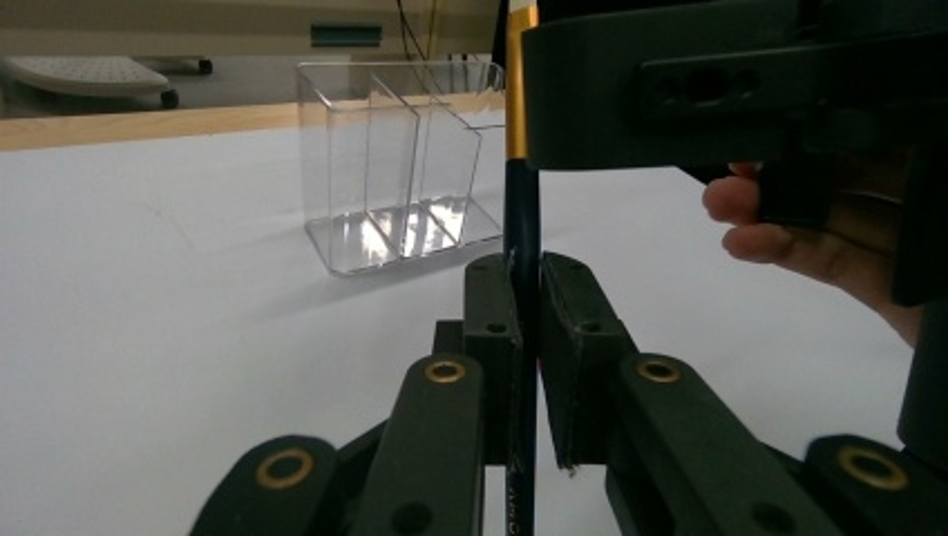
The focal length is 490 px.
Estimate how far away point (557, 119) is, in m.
0.079
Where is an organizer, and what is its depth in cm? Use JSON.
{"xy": [399, 119], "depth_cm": 23.5}
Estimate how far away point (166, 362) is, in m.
0.218
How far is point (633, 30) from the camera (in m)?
0.072
